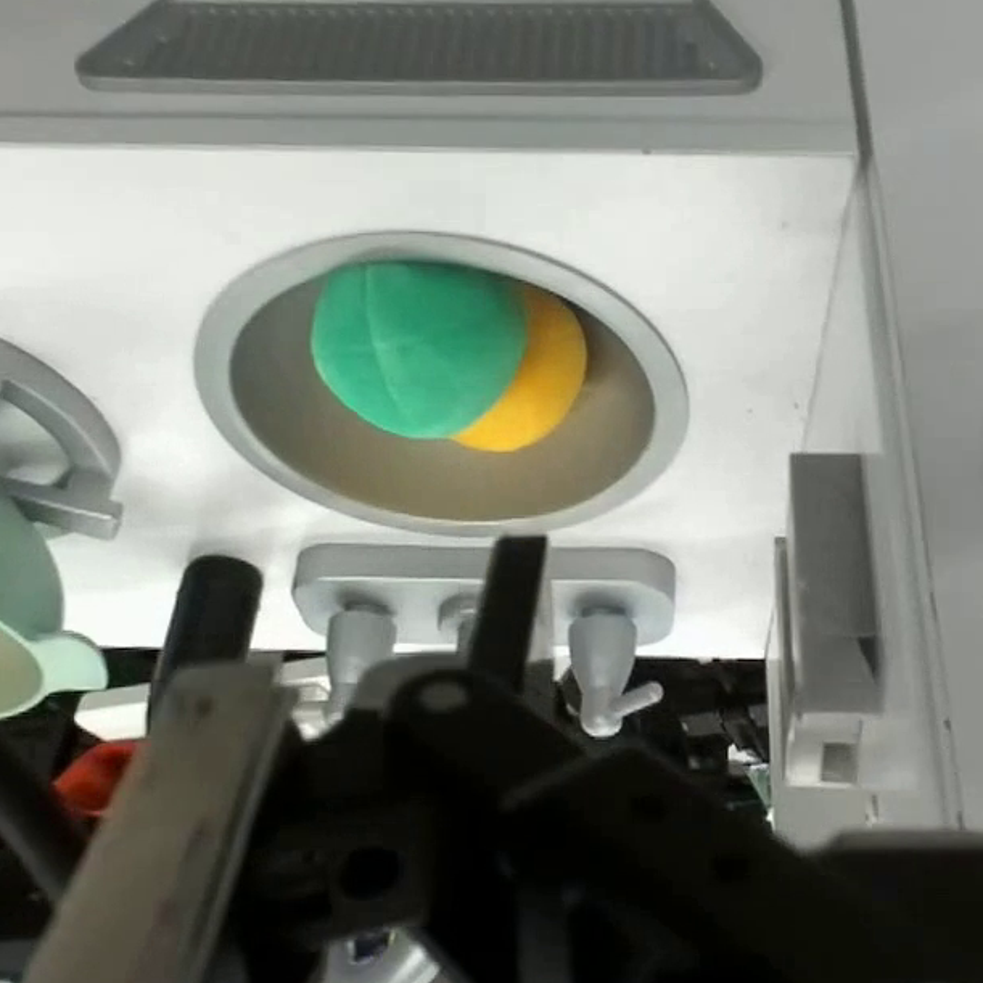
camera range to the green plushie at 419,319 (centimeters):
34.4
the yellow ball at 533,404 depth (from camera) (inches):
16.1
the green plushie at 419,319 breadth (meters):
0.063
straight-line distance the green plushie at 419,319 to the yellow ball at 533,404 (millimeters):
73
